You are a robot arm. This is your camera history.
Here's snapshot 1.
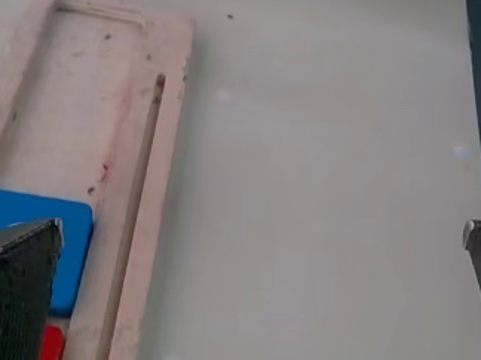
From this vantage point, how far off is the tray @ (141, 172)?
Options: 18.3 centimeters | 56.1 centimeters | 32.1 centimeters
18.3 centimeters
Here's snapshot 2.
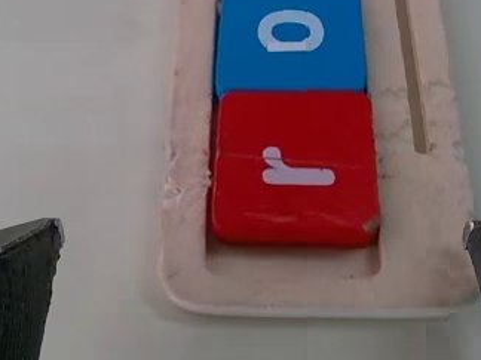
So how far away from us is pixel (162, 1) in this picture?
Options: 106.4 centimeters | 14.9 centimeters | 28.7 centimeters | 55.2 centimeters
14.9 centimeters
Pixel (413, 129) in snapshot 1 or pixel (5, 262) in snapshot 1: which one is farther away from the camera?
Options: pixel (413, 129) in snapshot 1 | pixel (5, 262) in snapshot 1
pixel (413, 129) in snapshot 1
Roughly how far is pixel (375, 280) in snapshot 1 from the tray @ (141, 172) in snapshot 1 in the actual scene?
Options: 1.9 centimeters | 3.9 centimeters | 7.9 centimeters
7.9 centimeters
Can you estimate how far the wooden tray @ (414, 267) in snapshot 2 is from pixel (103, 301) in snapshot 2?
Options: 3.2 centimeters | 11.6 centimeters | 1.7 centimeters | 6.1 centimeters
6.1 centimeters
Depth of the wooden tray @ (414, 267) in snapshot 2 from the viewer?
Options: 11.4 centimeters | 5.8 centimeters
11.4 centimeters
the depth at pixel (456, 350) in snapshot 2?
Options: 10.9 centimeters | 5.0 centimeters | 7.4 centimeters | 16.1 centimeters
10.9 centimeters
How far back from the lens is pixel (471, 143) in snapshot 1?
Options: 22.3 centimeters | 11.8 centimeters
22.3 centimeters
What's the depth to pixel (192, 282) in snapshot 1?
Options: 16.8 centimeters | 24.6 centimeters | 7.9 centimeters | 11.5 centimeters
16.8 centimeters
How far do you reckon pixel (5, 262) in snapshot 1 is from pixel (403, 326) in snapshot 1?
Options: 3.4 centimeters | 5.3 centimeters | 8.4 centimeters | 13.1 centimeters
13.1 centimeters
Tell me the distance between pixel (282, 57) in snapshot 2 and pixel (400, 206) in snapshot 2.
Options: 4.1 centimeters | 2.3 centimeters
4.1 centimeters
